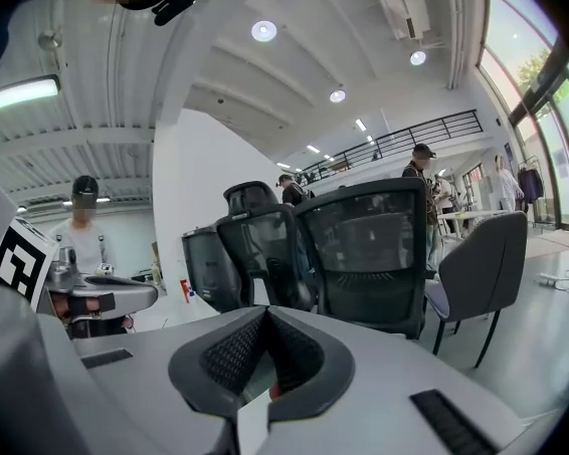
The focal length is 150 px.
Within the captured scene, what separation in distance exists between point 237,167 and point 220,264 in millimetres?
2093

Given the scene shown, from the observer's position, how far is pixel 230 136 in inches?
102.88

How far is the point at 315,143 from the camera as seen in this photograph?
5428 mm

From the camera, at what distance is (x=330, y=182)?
525.2 cm

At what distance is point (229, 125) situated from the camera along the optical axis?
4.53 meters

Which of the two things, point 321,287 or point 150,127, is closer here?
point 321,287

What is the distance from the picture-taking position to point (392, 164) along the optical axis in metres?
3.97

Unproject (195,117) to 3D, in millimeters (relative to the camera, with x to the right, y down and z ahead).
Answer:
(-1511, -1953, 2042)

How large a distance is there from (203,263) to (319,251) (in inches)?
40.39

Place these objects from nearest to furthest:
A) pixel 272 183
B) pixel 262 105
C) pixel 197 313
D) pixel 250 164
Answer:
pixel 197 313 → pixel 250 164 → pixel 272 183 → pixel 262 105

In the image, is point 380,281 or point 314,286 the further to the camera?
point 314,286

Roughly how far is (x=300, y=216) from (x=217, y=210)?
1.88 m

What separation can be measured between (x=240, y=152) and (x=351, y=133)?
13.722ft

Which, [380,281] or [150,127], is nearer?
[380,281]

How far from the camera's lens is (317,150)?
5.58 m

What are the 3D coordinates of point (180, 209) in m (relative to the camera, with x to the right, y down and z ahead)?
(-1.090, -0.196, 1.379)

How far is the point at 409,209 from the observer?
0.39 metres

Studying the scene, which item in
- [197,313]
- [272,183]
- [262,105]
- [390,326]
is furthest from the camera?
[262,105]

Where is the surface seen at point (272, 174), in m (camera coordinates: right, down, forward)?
(-0.255, -1.226, 3.363)

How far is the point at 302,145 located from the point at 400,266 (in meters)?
5.90

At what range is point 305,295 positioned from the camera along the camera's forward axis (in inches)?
30.49

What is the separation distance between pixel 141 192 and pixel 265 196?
373.3 cm

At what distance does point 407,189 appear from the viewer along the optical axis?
0.37m
